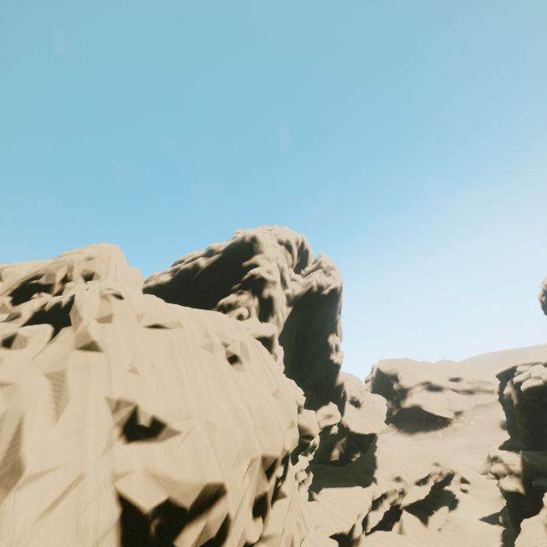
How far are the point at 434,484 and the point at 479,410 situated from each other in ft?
162

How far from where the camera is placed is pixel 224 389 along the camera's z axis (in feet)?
41.2

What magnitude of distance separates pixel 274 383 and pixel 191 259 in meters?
23.8

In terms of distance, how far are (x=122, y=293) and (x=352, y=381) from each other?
170ft

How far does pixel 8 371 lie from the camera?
363 inches

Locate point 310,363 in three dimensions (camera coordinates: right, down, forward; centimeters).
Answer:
(552, 1338, 4059)

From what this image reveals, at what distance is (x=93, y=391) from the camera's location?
8656 millimetres

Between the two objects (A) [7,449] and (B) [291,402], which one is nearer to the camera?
(A) [7,449]

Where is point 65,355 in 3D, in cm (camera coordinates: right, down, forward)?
(-763, 303, 1003)

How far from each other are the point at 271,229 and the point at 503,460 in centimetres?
4371

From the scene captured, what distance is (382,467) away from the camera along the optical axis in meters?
43.9

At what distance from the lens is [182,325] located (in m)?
13.8

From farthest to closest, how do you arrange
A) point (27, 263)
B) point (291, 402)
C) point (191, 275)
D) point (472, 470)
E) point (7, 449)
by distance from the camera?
1. point (472, 470)
2. point (191, 275)
3. point (27, 263)
4. point (291, 402)
5. point (7, 449)

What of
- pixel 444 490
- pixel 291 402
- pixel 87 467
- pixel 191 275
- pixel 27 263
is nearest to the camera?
pixel 87 467

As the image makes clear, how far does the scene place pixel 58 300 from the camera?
1436 centimetres

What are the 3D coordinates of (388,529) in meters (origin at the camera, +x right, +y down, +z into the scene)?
(17.36, 38.67, 41.31)

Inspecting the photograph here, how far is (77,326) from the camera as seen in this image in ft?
38.4

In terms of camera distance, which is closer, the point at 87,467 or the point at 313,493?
the point at 87,467

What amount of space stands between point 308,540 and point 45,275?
25332 mm

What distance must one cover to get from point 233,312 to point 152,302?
43.9 feet

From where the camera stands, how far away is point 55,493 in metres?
6.69

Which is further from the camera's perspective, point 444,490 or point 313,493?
point 444,490

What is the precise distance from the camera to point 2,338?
38.5 ft
